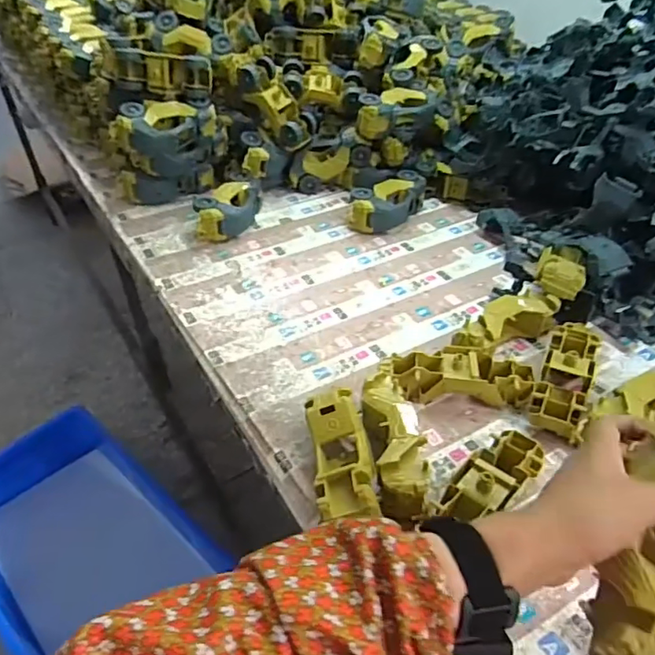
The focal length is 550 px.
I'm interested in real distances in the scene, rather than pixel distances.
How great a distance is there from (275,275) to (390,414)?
36.5cm

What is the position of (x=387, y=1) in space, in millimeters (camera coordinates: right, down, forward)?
(123, -662, 1174)

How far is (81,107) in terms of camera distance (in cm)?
126.1

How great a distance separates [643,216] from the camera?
766mm

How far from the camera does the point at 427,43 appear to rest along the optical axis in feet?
3.463

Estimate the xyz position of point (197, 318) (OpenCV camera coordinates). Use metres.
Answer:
(-0.184, -0.011, 0.783)

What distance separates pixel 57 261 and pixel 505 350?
201.5 cm

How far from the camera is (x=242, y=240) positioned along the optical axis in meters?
0.938

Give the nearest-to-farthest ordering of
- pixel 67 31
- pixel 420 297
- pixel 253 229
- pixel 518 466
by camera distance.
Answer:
1. pixel 518 466
2. pixel 420 297
3. pixel 253 229
4. pixel 67 31

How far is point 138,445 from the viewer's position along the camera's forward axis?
1499 mm

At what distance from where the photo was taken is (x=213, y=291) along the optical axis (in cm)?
83.4

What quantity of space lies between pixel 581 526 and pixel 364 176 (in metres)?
0.844

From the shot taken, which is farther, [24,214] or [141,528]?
[24,214]

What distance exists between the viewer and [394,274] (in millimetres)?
871

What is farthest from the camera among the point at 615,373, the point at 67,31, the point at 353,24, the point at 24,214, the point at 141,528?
the point at 24,214

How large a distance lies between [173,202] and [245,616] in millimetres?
899

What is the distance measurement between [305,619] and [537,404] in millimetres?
433

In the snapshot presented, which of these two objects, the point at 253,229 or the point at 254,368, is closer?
the point at 254,368

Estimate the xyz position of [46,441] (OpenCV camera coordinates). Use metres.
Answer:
(-0.705, 0.287, 1.370)

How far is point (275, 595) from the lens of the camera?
27.1 cm

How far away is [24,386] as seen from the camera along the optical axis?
161.0 centimetres

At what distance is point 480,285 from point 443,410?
265 mm

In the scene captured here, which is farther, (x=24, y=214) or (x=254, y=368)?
(x=24, y=214)
